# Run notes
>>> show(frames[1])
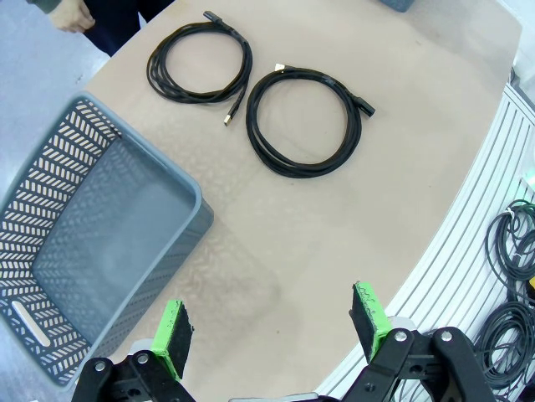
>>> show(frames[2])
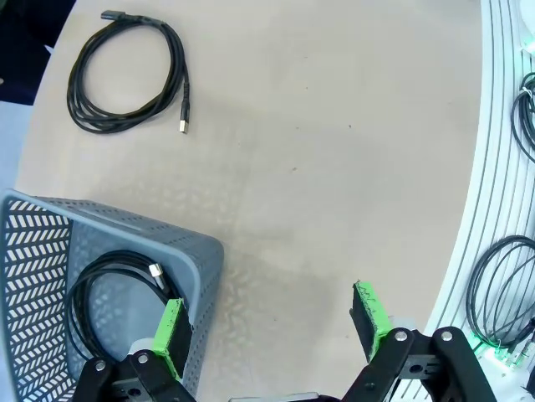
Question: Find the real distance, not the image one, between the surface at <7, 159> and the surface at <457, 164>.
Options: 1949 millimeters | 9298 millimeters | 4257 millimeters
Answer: 1949 millimeters

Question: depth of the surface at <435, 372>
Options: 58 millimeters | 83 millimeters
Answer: 83 millimeters

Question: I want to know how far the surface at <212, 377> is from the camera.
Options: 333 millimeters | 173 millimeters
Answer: 333 millimeters

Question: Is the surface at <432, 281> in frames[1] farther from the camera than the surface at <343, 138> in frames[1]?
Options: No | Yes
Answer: Yes

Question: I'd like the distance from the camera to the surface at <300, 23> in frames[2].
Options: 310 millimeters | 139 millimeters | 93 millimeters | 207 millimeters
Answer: 310 millimeters

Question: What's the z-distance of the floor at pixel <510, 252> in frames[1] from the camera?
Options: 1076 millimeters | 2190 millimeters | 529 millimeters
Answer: 529 millimeters

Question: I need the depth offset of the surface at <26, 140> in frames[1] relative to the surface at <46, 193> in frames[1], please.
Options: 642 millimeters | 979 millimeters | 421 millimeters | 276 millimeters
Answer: 979 millimeters

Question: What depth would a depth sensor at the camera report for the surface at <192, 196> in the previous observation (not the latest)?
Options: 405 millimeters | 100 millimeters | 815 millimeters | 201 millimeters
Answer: 405 millimeters

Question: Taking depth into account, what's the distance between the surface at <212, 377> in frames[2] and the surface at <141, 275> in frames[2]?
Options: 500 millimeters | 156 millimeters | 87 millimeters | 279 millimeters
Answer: 156 millimeters

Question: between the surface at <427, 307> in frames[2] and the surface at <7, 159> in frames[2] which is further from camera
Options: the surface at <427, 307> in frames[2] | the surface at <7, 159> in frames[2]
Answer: the surface at <7, 159> in frames[2]

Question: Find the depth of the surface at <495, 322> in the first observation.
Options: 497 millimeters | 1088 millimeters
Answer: 497 millimeters

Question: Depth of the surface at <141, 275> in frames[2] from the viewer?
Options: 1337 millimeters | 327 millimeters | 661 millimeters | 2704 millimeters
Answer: 327 millimeters

